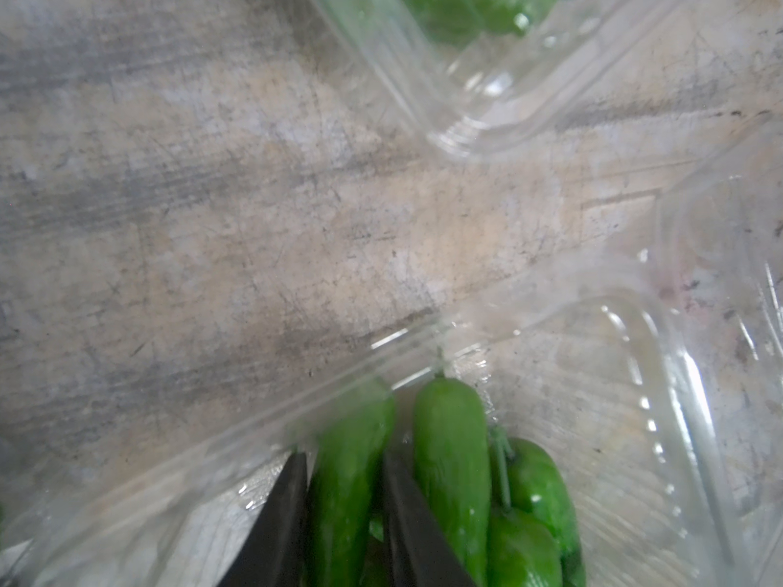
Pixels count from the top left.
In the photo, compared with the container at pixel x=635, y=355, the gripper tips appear lower.
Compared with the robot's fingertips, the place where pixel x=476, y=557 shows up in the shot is lower.
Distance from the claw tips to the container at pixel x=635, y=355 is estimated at 0.125 m.
